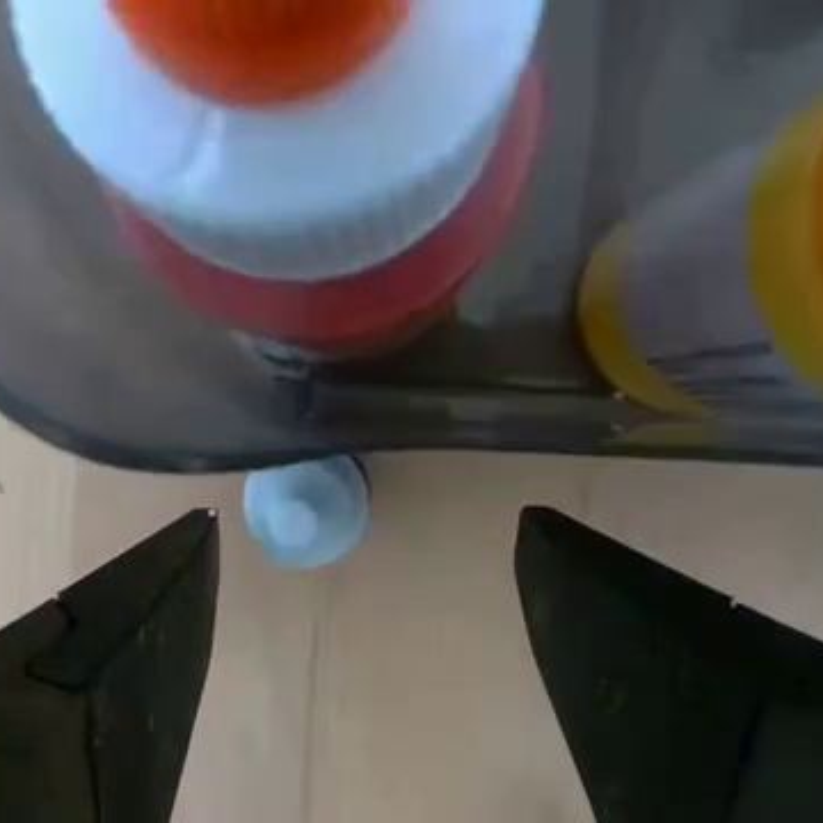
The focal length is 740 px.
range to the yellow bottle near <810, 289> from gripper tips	6.4cm
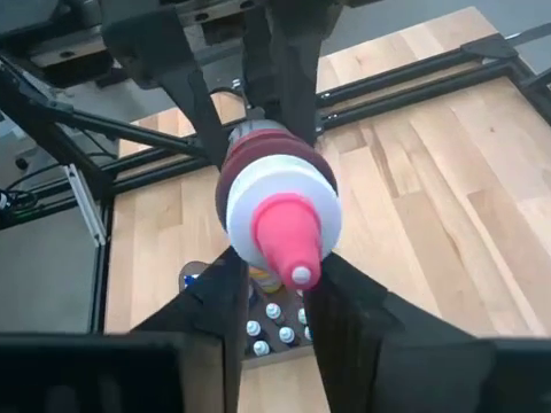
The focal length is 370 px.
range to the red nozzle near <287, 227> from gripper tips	3.4cm
